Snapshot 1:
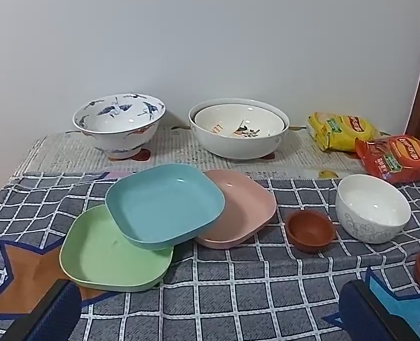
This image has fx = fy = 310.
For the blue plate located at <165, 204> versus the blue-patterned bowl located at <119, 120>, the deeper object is the blue-patterned bowl.
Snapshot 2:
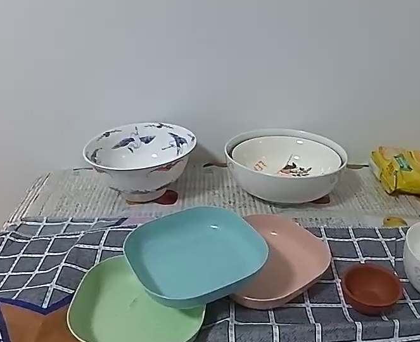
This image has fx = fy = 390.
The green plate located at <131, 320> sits 15 inches from the camera.
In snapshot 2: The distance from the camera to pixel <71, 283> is 17 inches.
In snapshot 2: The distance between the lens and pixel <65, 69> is 26 inches.
